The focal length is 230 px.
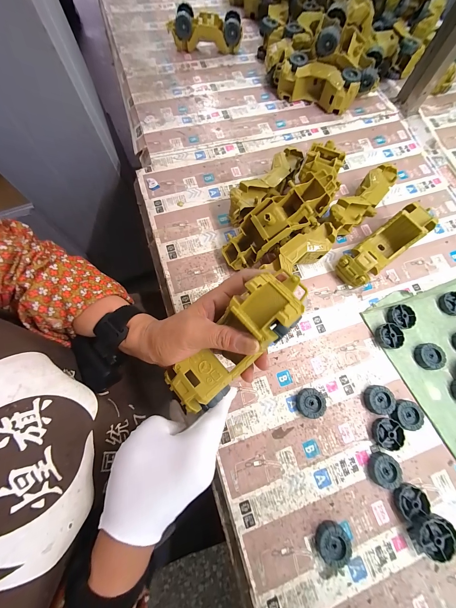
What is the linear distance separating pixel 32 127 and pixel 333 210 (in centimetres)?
57.0

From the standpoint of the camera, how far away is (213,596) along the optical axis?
29.50 inches

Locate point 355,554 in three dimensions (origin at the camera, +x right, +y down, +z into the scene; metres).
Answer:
(0.154, 0.301, 0.271)

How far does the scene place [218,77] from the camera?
545mm

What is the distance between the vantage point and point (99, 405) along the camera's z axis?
225 mm

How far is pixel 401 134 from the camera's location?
0.49 m

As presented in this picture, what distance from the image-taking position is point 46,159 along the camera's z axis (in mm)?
473

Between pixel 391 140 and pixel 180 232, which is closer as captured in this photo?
pixel 180 232

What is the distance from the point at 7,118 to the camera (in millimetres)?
402

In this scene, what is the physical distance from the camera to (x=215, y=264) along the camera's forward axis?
378 mm

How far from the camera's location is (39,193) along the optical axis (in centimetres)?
52.6

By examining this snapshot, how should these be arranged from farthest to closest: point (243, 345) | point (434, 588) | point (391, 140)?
point (391, 140) → point (434, 588) → point (243, 345)

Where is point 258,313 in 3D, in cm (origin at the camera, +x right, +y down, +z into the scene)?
(2.9, 0.9, 21.1)

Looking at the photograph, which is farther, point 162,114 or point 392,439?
point 162,114

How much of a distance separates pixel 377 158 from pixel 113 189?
0.62 metres

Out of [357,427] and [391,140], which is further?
[391,140]

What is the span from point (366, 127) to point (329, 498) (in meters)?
0.70

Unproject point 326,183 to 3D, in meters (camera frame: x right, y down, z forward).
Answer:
(0.131, -0.160, 0.299)

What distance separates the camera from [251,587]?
0.852ft

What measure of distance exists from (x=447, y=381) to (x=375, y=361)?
0.11m

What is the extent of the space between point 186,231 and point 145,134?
25.2cm

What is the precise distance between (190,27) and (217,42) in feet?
0.23

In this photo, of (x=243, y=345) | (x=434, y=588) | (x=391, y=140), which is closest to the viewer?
(x=243, y=345)
